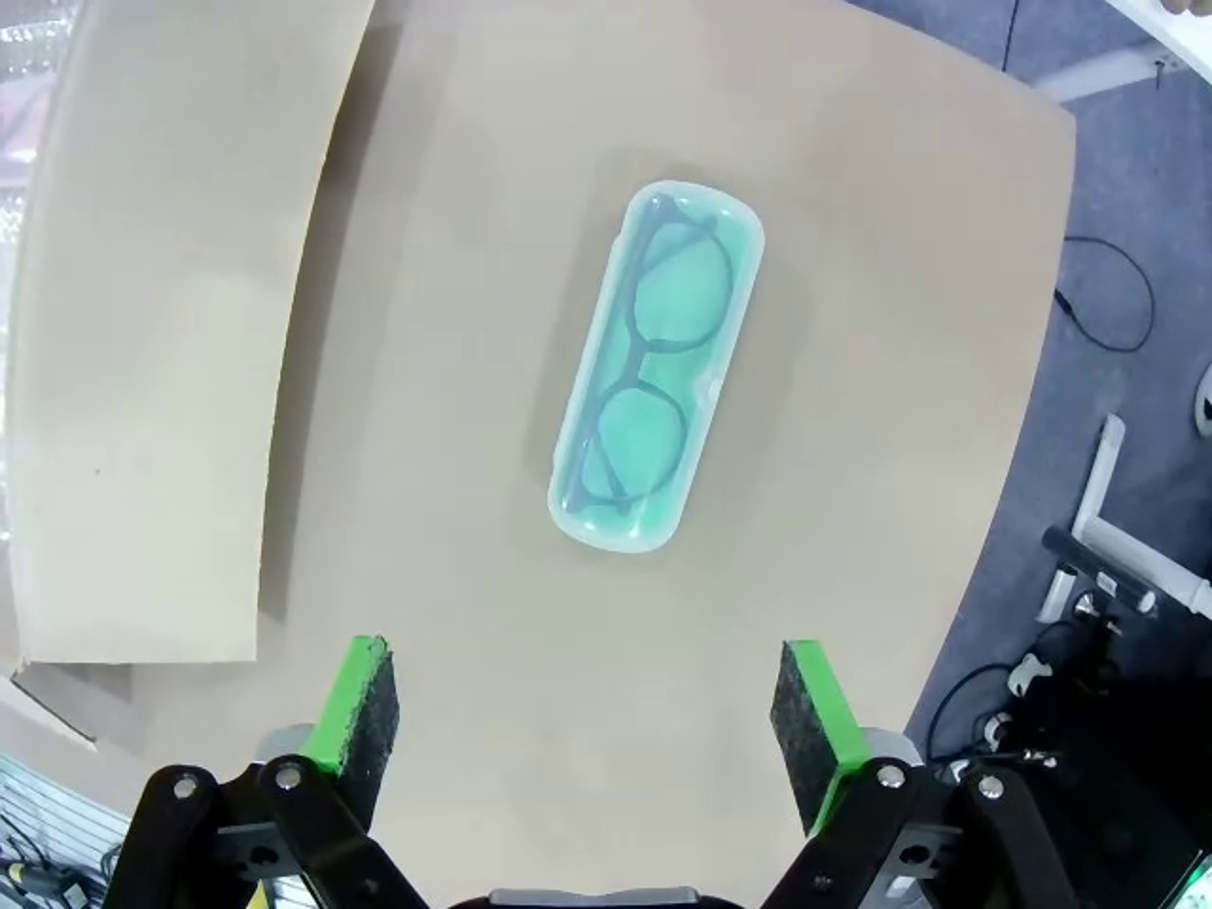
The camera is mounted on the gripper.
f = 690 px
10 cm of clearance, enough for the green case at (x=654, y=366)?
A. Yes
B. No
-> A. Yes
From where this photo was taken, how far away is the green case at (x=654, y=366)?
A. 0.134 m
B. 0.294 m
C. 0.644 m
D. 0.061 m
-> B. 0.294 m
